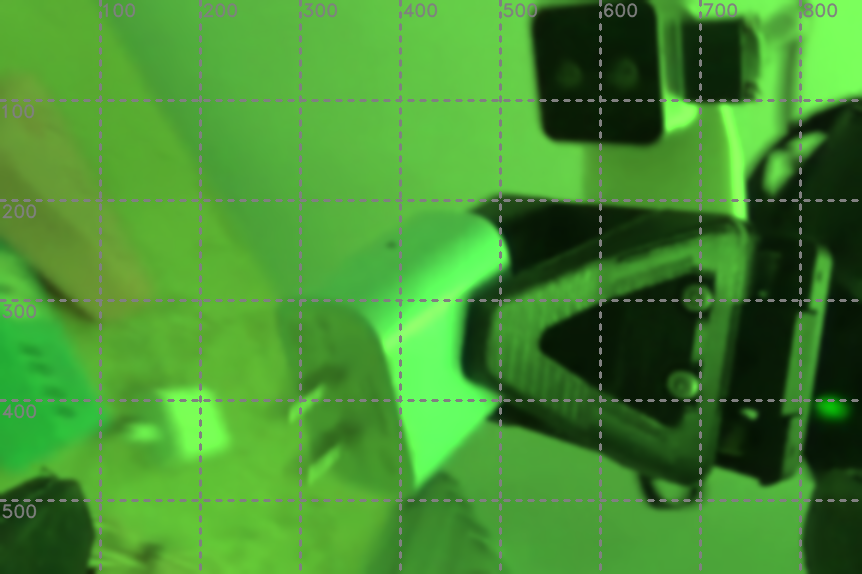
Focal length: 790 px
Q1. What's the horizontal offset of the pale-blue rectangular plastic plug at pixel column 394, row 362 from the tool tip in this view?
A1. 0.9 cm to the left.

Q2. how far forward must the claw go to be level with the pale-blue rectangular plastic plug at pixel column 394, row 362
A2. 4.3 cm.

